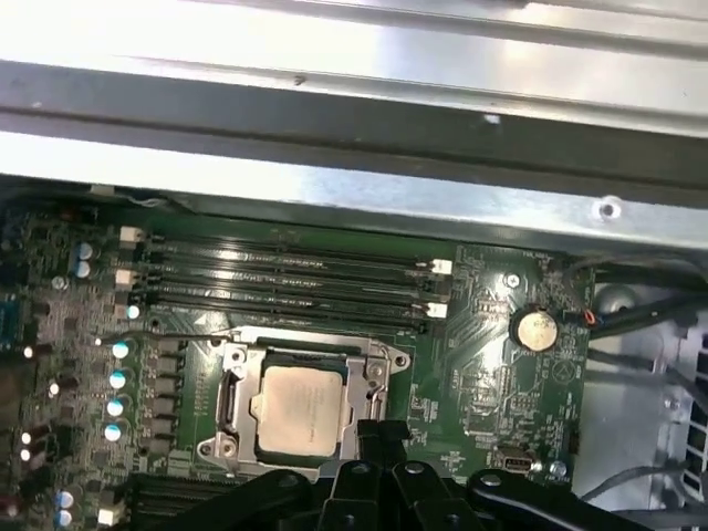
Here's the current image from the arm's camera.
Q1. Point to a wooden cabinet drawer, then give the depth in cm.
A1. No wooden cabinet drawer in view, so I can't say.

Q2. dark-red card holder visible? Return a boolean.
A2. False

